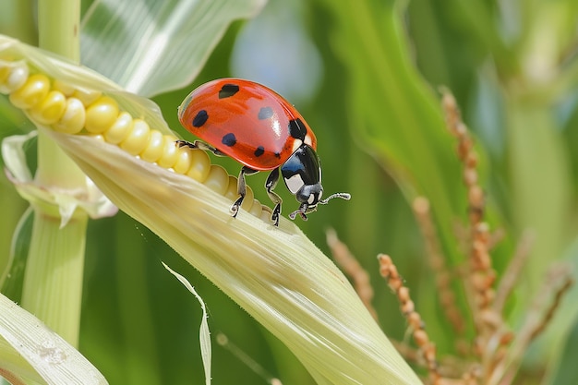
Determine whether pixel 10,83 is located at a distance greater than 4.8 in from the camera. Yes
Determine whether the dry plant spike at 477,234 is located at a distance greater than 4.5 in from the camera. Yes
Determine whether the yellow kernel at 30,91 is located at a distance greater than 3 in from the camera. Yes
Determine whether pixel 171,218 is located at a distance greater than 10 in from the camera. No
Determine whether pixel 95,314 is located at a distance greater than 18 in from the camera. No
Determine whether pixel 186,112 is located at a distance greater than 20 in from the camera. No
